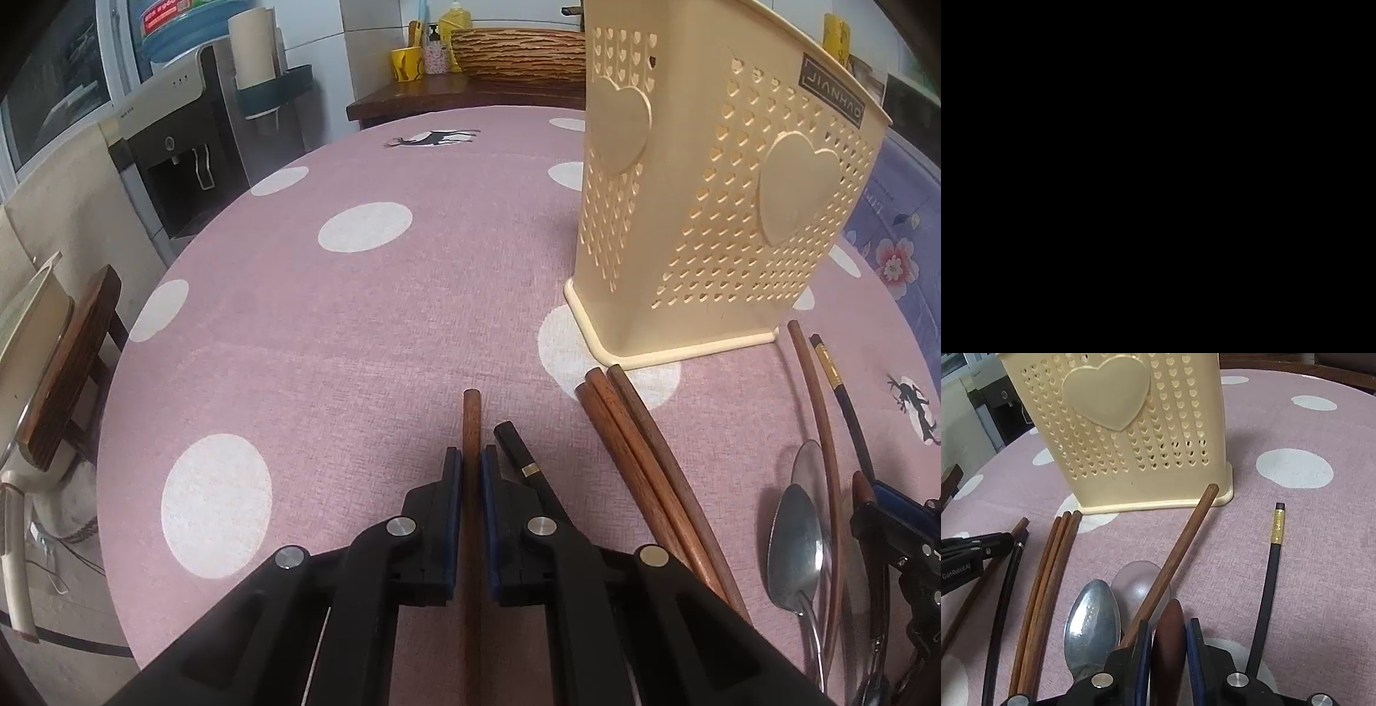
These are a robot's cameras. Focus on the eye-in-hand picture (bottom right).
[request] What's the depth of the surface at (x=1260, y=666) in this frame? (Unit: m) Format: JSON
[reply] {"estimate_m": 0.114}
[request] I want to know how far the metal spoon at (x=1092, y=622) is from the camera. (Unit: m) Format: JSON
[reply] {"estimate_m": 0.132}
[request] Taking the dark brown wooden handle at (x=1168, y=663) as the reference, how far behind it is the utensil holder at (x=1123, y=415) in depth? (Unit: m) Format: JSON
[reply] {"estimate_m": 0.062}
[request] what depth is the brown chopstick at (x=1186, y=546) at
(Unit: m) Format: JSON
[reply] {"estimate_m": 0.163}
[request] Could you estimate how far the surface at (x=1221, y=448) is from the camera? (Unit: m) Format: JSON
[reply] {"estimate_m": 0.176}
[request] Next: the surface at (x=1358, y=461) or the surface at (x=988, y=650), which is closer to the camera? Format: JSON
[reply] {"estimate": "surface at (x=988, y=650)"}
